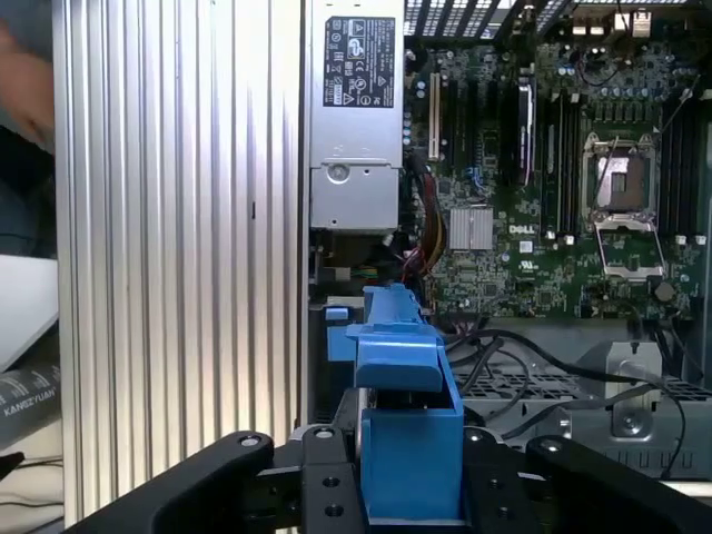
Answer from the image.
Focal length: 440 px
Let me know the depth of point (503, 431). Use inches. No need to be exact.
15 inches.
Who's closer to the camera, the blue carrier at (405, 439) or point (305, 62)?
The blue carrier at (405, 439).
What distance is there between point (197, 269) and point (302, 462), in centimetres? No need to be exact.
41 centimetres.
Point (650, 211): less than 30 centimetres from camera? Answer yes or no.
No.
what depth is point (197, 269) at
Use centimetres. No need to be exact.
48 centimetres.
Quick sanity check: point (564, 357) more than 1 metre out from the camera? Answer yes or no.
No.
